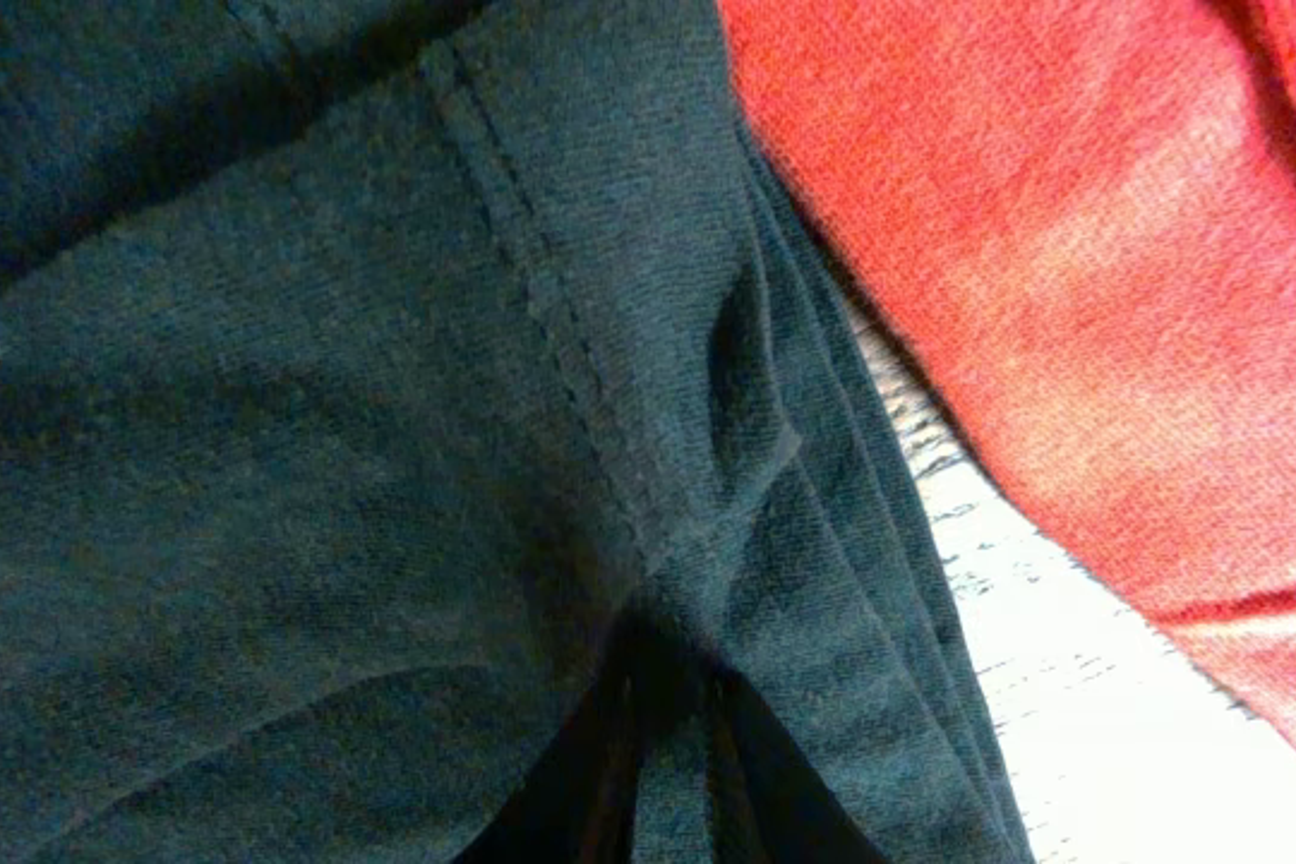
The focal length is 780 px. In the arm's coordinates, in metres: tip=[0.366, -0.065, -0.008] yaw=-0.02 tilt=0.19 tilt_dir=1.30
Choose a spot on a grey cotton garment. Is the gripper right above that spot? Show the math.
Grey cotton garment: pixel (426, 572)
Going straight down, the gripper lands at: (665, 715)
Error right in the picture ≈ -0.027 m
Error up in the picture ≈ 0.020 m
Picture right, in the arm's axes = (cos(yaw), sin(yaw)) = (cos(-0.02), sin(-0.02)) = (1.000, -0.020)
Picture up, in the arm's axes = (-sin(yaw), cos(yaw)) = (0.020, 1.000)
Move = error right * picture right + error up * picture up = -0.027 * (1.000, -0.020) + 0.020 * (0.020, 1.000) = (-0.027, 0.021) m
Goal = tip + move = (0.366, -0.065) + (-0.027, 0.021) = (0.339, -0.044) m
Distance to move = sqrt((-0.027)^2 + 0.021^2) = 0.034 m
Lined up (within 0.02 m)? 0.034 >= 0.02, so no
